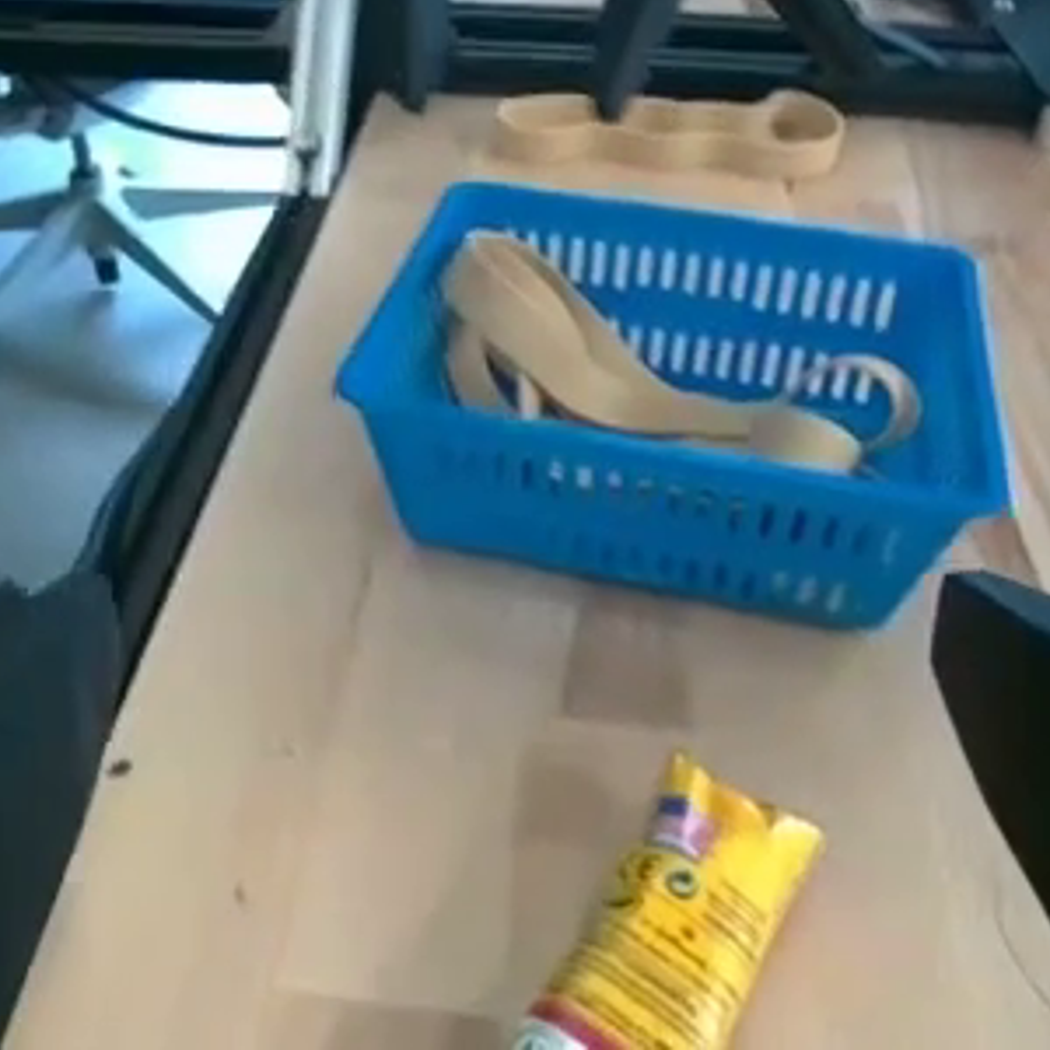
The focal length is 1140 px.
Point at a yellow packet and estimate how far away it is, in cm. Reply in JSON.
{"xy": [649, 992], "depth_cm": 19.3}
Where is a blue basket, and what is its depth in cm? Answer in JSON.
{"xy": [736, 295], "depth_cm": 34.2}
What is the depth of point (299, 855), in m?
0.238
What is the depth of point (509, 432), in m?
0.260
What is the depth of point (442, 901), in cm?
23.1
